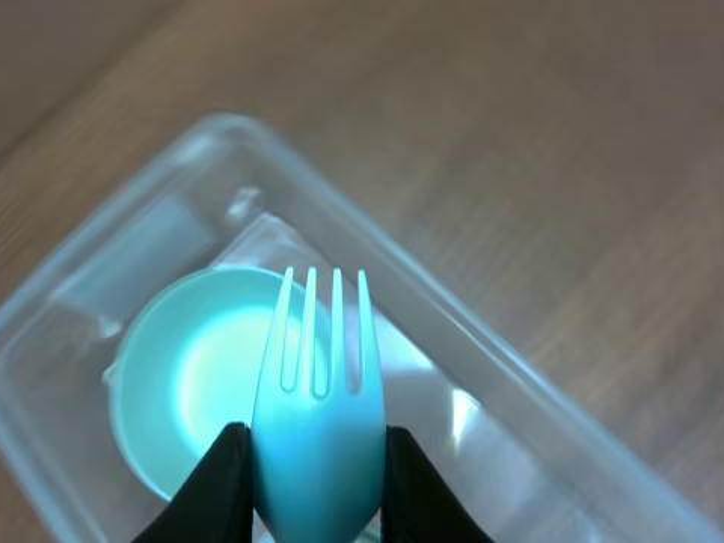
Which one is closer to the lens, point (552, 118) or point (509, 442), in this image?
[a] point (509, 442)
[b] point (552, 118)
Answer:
a
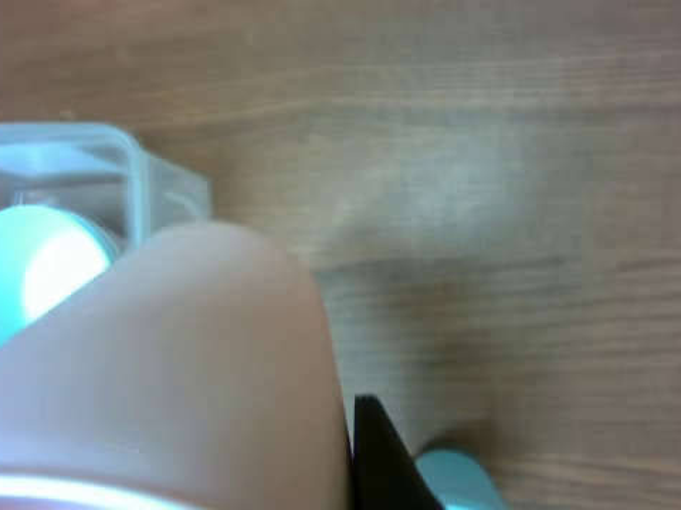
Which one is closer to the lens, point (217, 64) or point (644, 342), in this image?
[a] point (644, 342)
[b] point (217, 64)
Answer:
a
